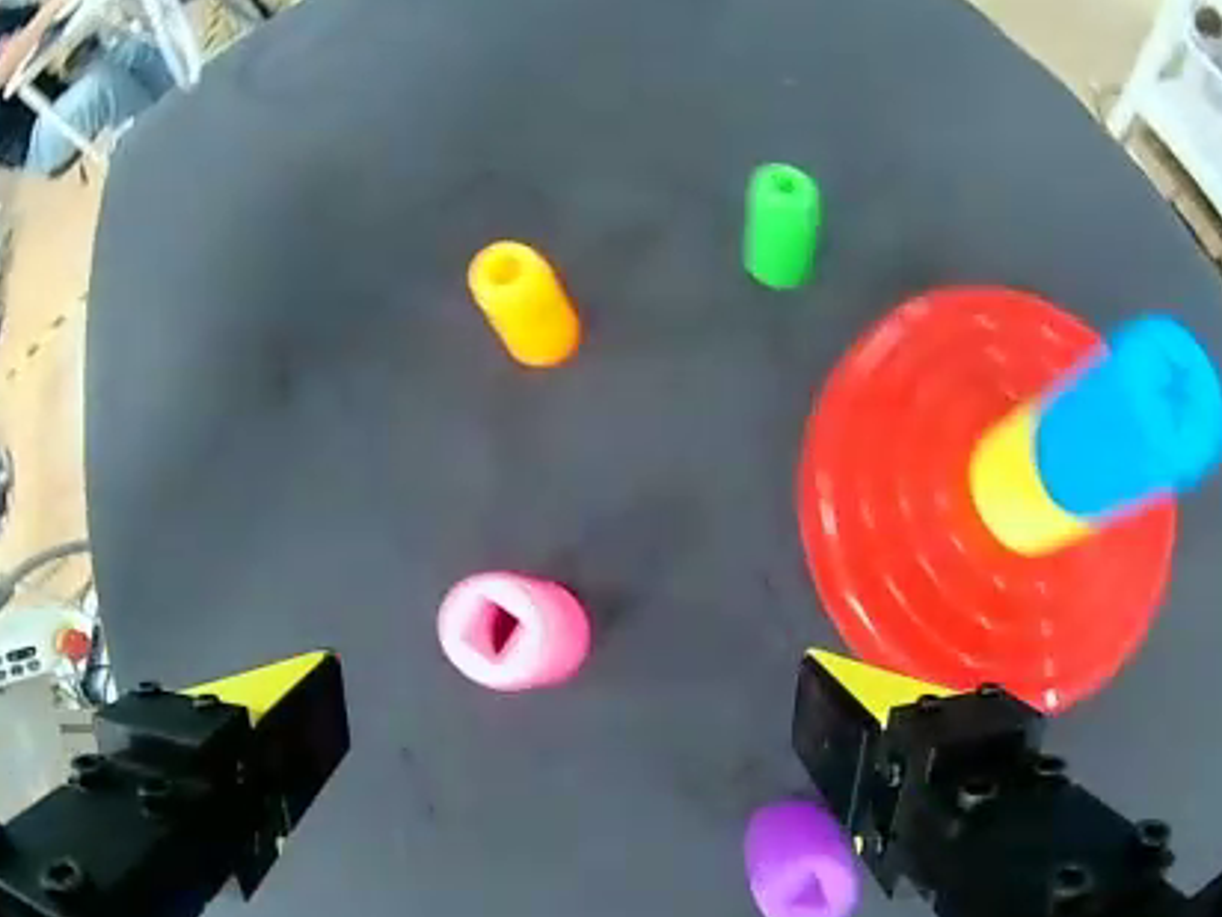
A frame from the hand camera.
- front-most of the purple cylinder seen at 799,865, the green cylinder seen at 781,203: purple cylinder
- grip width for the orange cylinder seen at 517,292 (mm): 31
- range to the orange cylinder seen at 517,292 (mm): 221
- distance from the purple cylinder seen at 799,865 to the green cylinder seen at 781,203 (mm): 224
